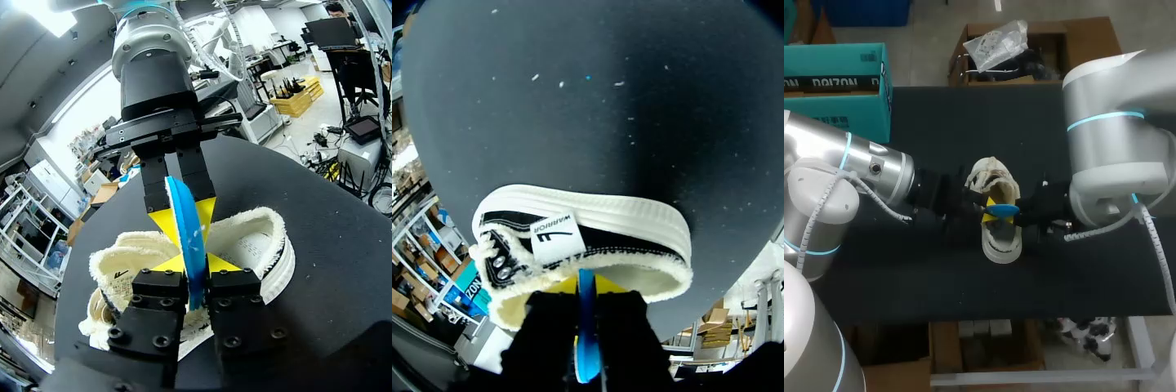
[request] Which of these is closer to the viewer: the point at 683,339 or the point at 581,272?
[reply] The point at 581,272
[request] How far back from the lens is the point at 565,276?
[reply] 0.091 m
[request] Is the point at 633,181 at a shallower depth than the point at 660,258?
[reply] No
[request] Which is farther from the spot the photo was taken from, the point at 559,293 or the shoe seen at 593,237?
[reply] The shoe seen at 593,237
[request] Distance of the point at 728,169 from the lens?
[reply] 0.086 m
[request] If I drew a straight line from the point at 581,272 to the shoe seen at 593,237, how long would it be?
[reply] 0.026 m
